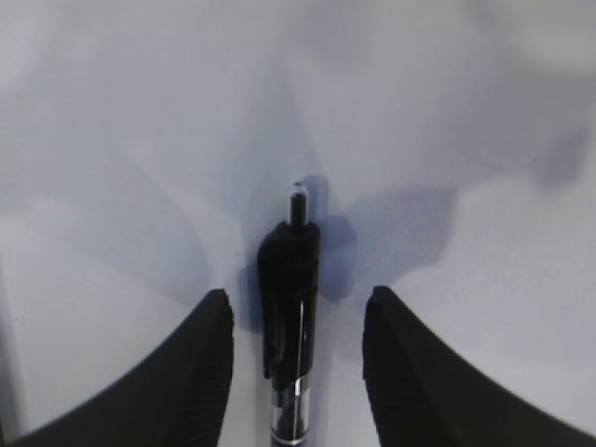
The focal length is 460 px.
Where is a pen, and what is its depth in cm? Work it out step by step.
Position in the image: (289, 251)
Opposite edges: (263, 314), (314, 316)
Span in the image = √((314 - 263)² + (316 - 314)²) = 51 px
True span ≈ 1.3 cm
Distance = focal length · true span / span in the image = 460 · 1.3 / 51 = 11.7 cm
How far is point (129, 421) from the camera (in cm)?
6.5
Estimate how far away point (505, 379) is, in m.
0.14
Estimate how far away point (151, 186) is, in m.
0.11
